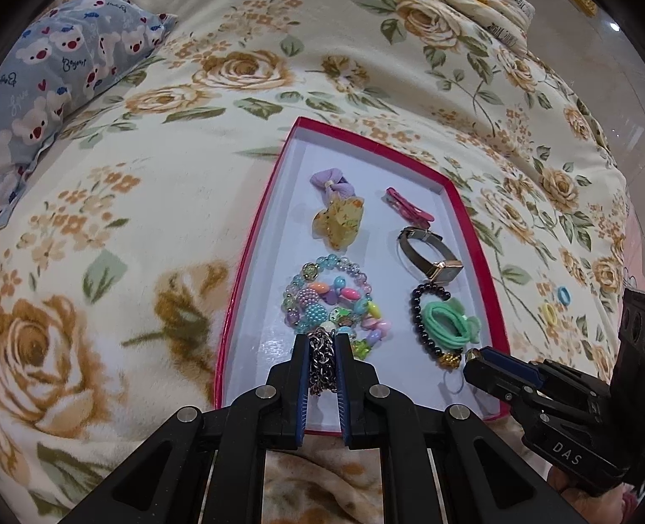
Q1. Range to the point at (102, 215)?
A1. Approximately 17.3 cm

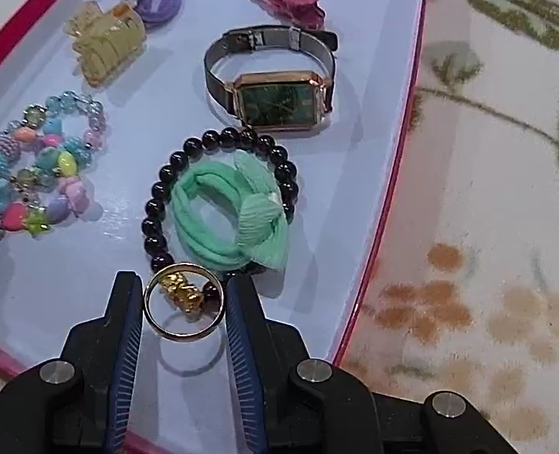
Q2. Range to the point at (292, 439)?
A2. Approximately 7.5 cm

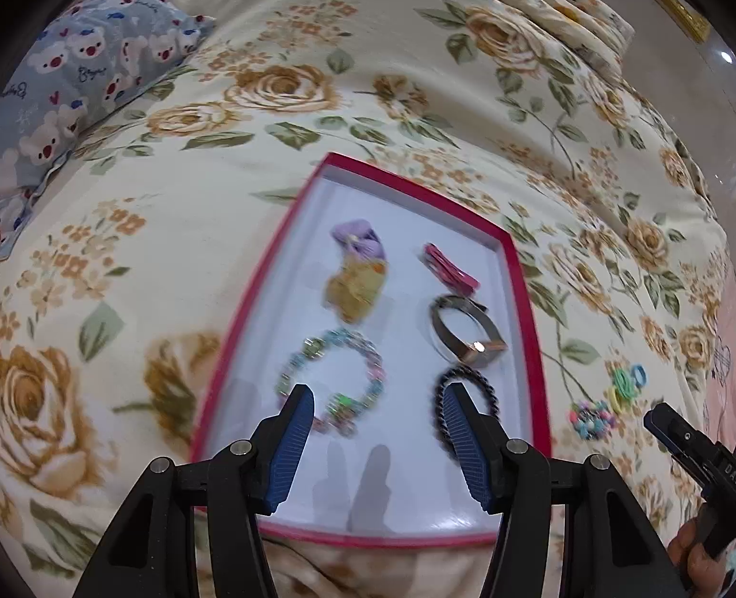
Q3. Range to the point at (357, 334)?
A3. Approximately 19.1 cm

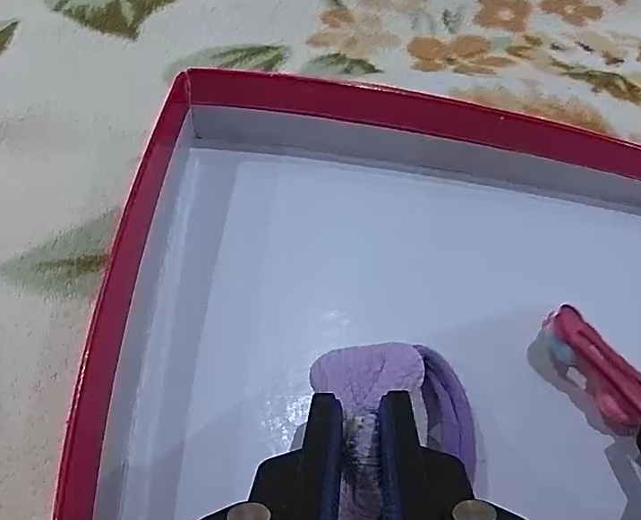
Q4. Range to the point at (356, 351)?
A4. Approximately 13.4 cm

